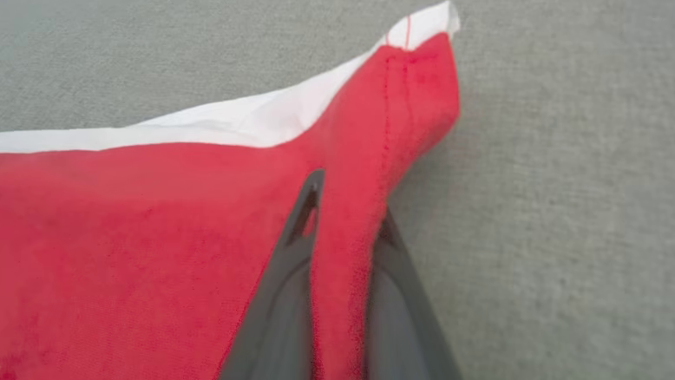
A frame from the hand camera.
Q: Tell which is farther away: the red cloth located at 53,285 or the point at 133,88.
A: The point at 133,88.
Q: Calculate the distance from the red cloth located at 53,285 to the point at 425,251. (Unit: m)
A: 0.119 m.
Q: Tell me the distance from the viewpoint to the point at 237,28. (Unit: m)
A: 0.222 m.
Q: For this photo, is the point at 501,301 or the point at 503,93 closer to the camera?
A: The point at 501,301.
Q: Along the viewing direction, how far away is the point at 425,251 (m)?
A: 0.124 m.
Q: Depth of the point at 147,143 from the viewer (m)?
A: 0.171 m.
